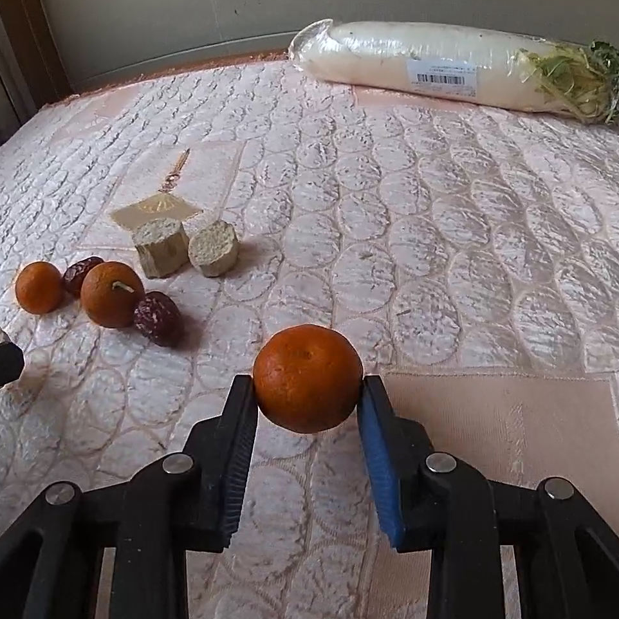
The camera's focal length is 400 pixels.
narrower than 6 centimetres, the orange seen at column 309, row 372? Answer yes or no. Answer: yes
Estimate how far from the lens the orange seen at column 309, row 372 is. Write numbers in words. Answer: eleven centimetres
